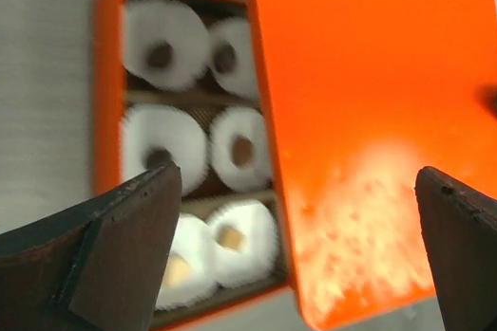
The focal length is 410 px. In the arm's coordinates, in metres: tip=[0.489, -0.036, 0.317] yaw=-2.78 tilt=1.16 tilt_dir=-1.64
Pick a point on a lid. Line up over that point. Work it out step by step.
Lid: pixel (379, 58)
Where the gripper would land: (70, 163)
Error right in the picture ~ 0.135 m
Error up in the picture ~ 0.075 m
Picture right, in the arm's axes = (cos(yaw), sin(yaw)) = (cos(-2.78), sin(-2.78)) = (-0.935, -0.354)
Picture up, in the arm's axes = (-sin(yaw), cos(yaw)) = (0.354, -0.935)
Move = error right * picture right + error up * picture up = 0.135 * (-0.935, -0.354) + 0.075 * (0.354, -0.935) = (-0.100, -0.118) m
Goal = tip + move = (0.489, -0.036) + (-0.100, -0.118) = (0.389, -0.154) m
Length of the move = sqrt((-0.100)**2 + (-0.118)**2) = 0.155 m
Lined up to begin with (within 0.02 m)? 0.155 >= 0.02, so no
